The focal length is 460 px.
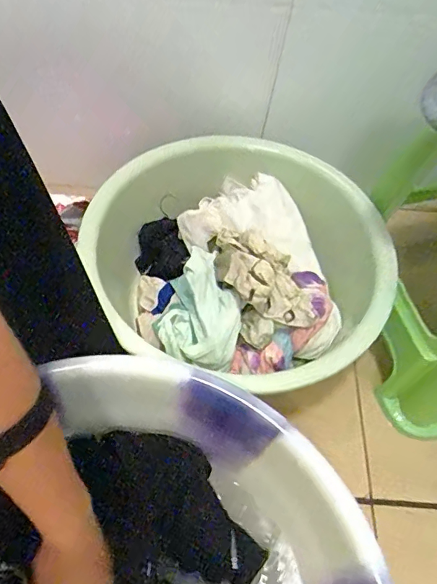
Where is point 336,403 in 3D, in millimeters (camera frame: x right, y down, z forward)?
(151, 147, 600)

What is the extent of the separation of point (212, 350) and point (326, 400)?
17.1 centimetres

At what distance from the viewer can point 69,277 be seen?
1.311 ft

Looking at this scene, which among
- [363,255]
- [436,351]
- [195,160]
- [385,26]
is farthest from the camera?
[195,160]

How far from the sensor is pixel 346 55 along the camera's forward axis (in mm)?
529

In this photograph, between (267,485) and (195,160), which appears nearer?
(267,485)

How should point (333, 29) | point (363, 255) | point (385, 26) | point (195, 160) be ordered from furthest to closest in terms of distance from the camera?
1. point (195, 160)
2. point (363, 255)
3. point (333, 29)
4. point (385, 26)

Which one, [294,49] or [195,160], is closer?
[294,49]

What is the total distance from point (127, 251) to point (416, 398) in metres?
0.438

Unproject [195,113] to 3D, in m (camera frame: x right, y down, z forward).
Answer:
(-0.041, -0.283, 0.783)

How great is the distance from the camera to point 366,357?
0.630m

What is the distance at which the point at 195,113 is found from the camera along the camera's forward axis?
30.76 inches

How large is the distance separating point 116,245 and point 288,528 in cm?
44.8

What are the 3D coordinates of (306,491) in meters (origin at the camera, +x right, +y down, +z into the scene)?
(0.081, 0.185, 0.417)

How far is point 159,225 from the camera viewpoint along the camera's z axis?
686 mm

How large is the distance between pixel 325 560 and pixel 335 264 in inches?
14.74

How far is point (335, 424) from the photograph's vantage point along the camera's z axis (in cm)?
59.2

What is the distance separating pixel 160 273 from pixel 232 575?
15.79 inches

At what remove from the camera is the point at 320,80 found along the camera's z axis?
0.622m

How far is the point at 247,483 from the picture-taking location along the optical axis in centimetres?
47.1

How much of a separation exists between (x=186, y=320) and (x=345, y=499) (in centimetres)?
27.1

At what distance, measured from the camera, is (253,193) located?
2.155 ft

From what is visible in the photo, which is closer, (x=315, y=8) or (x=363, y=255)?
(x=315, y=8)
